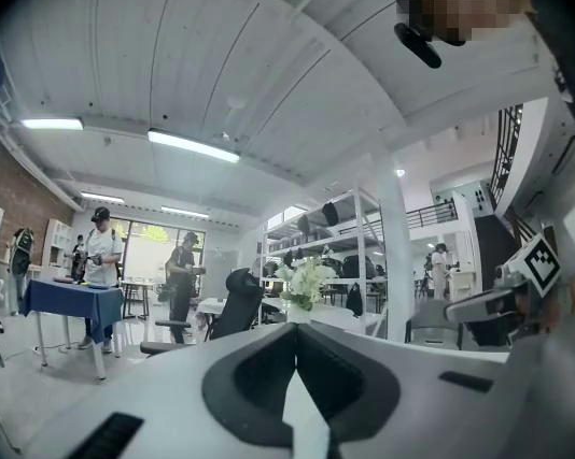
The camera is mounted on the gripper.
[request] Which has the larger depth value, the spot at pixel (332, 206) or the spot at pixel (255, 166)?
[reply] the spot at pixel (255, 166)
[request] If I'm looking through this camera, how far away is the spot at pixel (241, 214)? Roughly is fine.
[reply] around 4.2 meters
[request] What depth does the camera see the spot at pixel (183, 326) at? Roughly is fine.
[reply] around 0.9 meters
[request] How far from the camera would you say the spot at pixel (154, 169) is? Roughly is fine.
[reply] around 2.6 meters
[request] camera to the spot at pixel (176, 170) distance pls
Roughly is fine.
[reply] around 2.7 meters
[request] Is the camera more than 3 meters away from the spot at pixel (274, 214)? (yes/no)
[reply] yes
